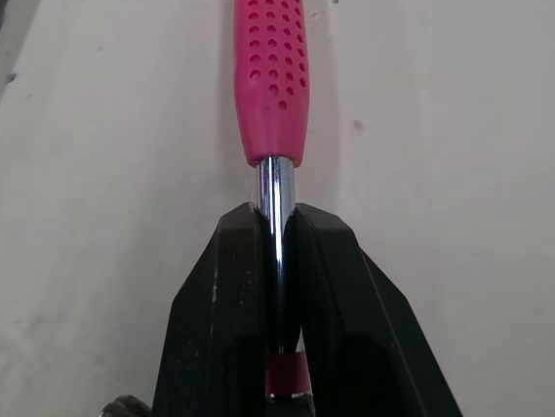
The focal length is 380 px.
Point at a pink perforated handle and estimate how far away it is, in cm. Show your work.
Pixel: (271, 80)
Endpoints: (235, 57), (306, 57)
Size in pixels = 306 - 235 = 71 px
Physical size ≈ 2.1 cm
Distance from the camera = focal length × physical size / size in pixels = 380 × 2.1 / 71 = 11.2 cm
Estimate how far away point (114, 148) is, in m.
0.136
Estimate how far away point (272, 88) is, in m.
0.105
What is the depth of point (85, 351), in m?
0.113
